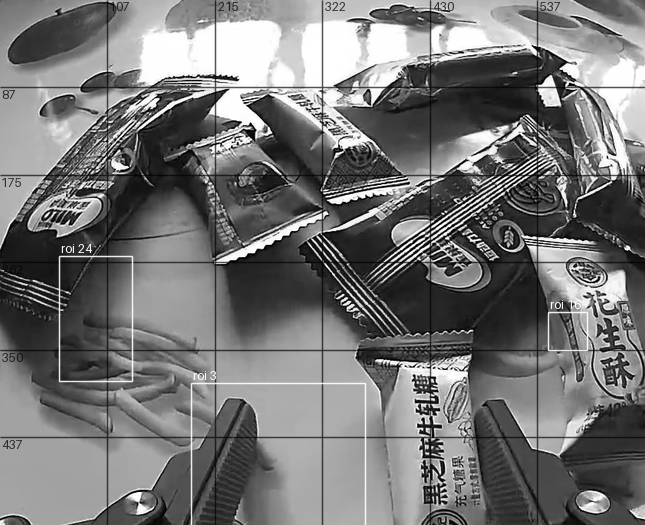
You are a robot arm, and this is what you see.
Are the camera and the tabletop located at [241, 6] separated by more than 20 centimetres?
yes
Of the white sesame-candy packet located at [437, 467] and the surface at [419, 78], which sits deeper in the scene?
the surface at [419, 78]
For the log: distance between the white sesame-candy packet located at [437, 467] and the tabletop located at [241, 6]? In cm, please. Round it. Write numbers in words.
twenty-eight centimetres
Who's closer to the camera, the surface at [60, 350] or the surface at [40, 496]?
the surface at [40, 496]
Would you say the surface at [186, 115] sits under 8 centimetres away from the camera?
no
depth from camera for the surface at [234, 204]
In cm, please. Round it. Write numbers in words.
fifteen centimetres
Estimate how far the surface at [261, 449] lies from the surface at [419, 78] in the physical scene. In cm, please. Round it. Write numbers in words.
sixteen centimetres
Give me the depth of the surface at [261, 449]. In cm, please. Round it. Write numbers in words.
twelve centimetres
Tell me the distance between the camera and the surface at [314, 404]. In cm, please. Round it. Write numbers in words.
thirteen centimetres
